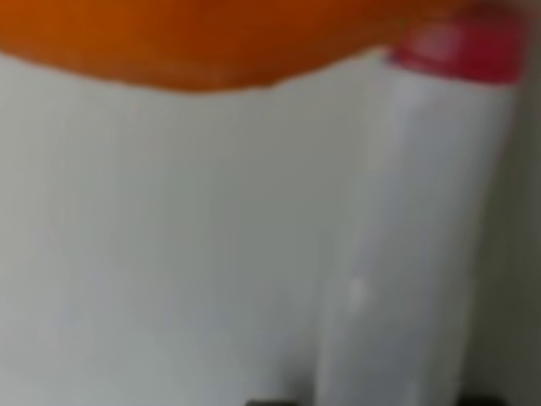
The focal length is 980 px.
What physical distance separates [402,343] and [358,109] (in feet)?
0.082

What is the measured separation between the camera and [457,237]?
97mm

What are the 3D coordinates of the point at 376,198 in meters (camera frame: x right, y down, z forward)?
(0.010, 0.000, 0.097)

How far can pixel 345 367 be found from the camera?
103mm

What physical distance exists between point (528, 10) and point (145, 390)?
2.60 inches

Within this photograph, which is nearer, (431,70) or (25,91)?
(431,70)

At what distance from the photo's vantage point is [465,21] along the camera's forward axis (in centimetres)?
9.1

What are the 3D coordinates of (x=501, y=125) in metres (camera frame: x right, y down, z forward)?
(0.022, -0.008, 0.094)

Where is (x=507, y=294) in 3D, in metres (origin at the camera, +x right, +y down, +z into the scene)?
(0.027, 0.010, 0.108)

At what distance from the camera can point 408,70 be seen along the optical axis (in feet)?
0.304

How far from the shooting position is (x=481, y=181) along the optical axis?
0.313 ft

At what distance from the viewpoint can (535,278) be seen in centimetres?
10.7

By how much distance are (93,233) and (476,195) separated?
47mm

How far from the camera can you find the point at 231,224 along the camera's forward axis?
11.3 centimetres

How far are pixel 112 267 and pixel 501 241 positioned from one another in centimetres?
4.6

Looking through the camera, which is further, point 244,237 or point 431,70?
point 244,237

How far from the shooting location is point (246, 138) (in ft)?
0.354

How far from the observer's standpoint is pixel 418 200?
0.095m
